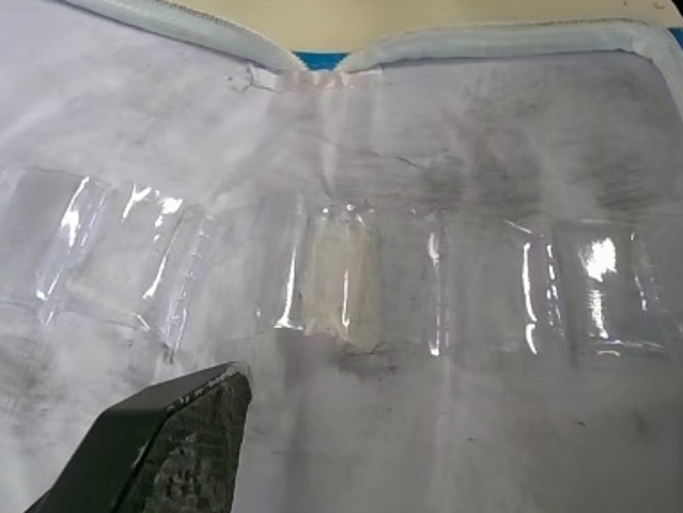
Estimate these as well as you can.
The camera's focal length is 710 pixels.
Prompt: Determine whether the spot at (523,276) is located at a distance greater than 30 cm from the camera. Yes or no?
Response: no

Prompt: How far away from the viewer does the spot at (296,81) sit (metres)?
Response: The camera is 0.165 m from the spot at (296,81).

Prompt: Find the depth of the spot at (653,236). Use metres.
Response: Somewhere near 0.115 m.

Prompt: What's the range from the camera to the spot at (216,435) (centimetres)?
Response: That's 8.6 cm.

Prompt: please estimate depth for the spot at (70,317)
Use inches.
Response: Approximately 4.5 in.

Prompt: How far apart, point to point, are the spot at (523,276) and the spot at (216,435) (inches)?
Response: roughly 2.2 in

